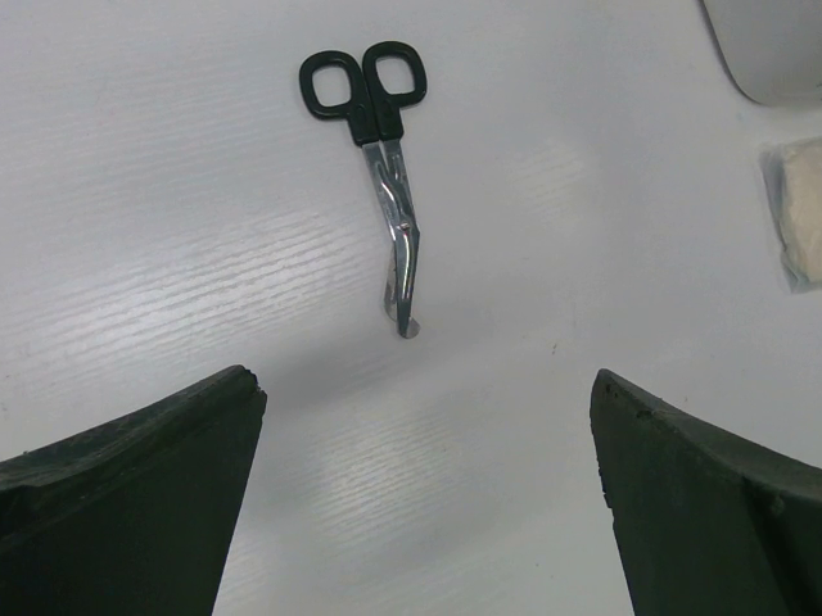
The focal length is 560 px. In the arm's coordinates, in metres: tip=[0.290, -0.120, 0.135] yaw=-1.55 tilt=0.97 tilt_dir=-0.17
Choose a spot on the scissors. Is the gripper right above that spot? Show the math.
Scissors: at (370, 109)
Spot straight below the gripper: (364, 360)
Error right in the image: about 0.001 m
Error up in the image: about 0.122 m
Image right, in the arm's axes = (cos(yaw), sin(yaw)) = (cos(-1.55), sin(-1.55)) = (0.021, -1.000)
Image up, in the arm's axes = (-sin(yaw), cos(yaw)) = (1.000, 0.021)
Move = error right * image right + error up * image up = 0.001 * (0.021, -1.000) + 0.122 * (1.000, 0.021) = (0.122, 0.002) m
New position = tip + move = (0.290, -0.120) + (0.122, 0.002) = (0.412, -0.118) m
Length of the move = sqrt(0.122^2 + 0.002^2) = 0.122 m
Lined up (within 0.02 m)? 0.122 >= 0.02, so no
